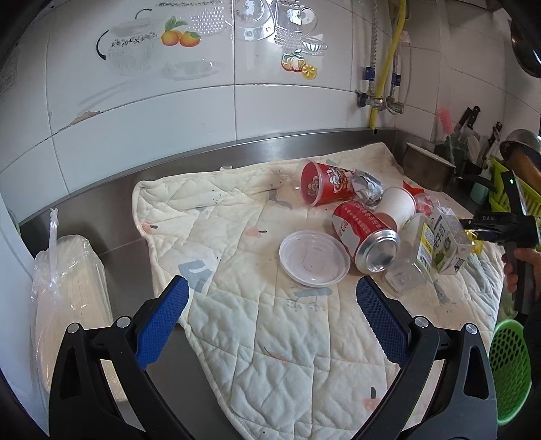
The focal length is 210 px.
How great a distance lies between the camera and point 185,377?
15.0 cm

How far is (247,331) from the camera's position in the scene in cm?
19.5

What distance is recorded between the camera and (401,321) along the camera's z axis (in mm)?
64

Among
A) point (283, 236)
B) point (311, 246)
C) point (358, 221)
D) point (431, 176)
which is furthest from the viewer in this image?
point (431, 176)

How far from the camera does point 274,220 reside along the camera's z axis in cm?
35.6

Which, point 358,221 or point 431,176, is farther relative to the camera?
point 431,176

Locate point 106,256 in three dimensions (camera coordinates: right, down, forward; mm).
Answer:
(-296, 67, 278)

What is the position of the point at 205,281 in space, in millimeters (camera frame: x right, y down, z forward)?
(-84, 78, 244)

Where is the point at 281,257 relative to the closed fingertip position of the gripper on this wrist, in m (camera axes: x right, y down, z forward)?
(0.012, 0.015, 0.135)

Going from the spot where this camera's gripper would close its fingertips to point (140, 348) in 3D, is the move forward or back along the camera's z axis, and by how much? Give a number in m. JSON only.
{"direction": "back", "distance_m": 0.076}

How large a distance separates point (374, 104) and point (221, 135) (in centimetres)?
41.2

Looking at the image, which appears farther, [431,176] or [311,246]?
[431,176]

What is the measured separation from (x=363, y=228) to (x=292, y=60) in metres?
0.35

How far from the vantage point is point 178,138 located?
0.30 m

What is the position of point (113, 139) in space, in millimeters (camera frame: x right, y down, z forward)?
(-246, -123, 236)

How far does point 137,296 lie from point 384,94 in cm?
78.3

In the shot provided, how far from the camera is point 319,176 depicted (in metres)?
0.34

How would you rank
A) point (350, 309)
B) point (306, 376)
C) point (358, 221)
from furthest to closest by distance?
1. point (358, 221)
2. point (350, 309)
3. point (306, 376)

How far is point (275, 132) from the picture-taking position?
0.41 meters

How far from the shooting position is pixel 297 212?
0.38 m

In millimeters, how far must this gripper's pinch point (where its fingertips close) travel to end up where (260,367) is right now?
112

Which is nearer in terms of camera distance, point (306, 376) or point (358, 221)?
point (306, 376)

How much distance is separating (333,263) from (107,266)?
1.181ft

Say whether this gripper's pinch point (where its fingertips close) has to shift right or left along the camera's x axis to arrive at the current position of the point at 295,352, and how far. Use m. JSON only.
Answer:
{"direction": "right", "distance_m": 0.023}

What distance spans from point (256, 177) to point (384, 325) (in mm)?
340

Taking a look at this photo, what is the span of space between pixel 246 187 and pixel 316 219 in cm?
14.0

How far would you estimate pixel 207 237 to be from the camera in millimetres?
306
